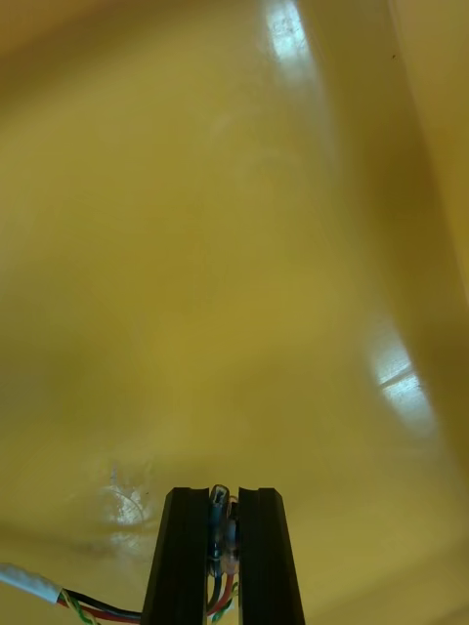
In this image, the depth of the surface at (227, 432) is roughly 14.7 centimeters.
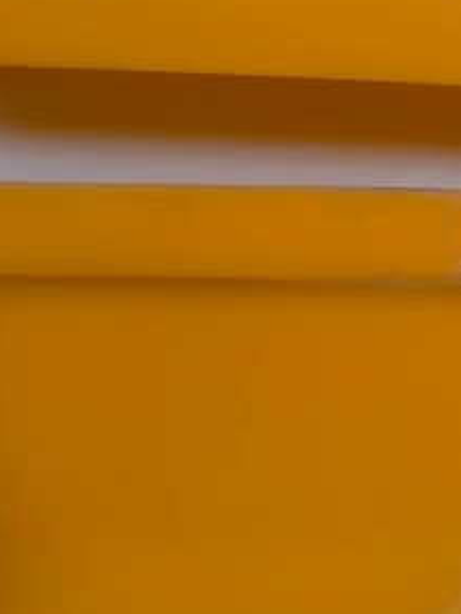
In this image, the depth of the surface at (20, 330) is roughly 21.5 centimeters.
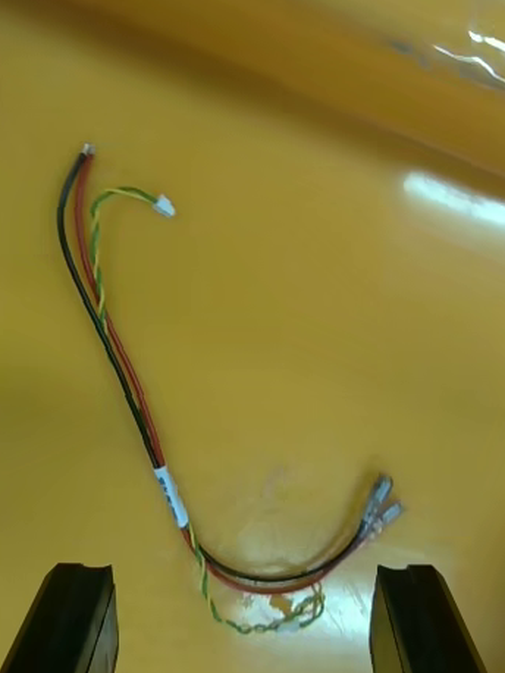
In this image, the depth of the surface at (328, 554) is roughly 21.2 centimeters.
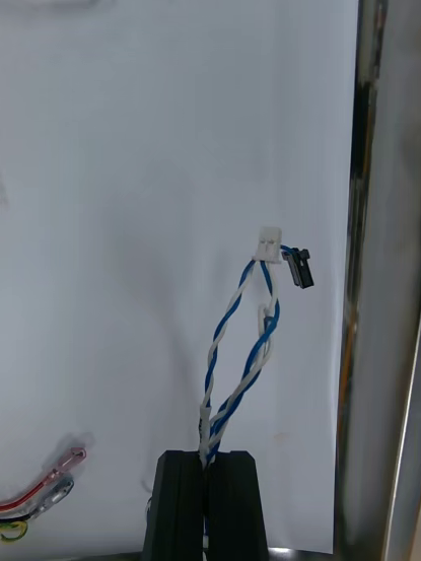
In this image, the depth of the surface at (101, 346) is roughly 14.7 centimeters.
